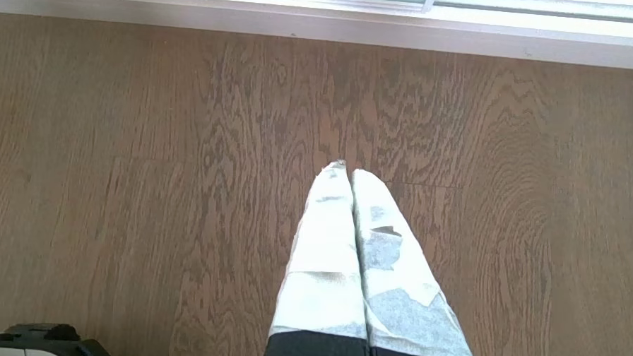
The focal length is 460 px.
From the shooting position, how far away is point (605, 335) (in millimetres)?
619

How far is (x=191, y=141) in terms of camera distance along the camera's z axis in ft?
2.190

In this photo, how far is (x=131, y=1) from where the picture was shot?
2.209ft

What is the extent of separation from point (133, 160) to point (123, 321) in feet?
0.745

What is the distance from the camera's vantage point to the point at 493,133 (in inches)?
26.81

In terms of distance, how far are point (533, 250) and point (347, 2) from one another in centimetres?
43.5

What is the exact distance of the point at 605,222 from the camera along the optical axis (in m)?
0.655

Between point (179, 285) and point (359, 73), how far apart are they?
0.404 meters

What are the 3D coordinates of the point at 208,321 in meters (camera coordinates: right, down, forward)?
(-0.146, 0.194, 0.602)

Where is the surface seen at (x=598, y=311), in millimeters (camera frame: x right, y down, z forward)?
(391, 186, 625)

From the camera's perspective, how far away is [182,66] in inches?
27.45

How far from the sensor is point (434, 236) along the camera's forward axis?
640 millimetres

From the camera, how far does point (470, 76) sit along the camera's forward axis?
2.303 feet

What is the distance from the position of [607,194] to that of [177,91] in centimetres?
65.0

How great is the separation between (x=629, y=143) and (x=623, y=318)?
0.256m

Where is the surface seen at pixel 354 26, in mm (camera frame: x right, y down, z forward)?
(55, -221, 684)

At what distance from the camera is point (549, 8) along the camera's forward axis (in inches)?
24.47

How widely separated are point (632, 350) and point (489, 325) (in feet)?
0.662
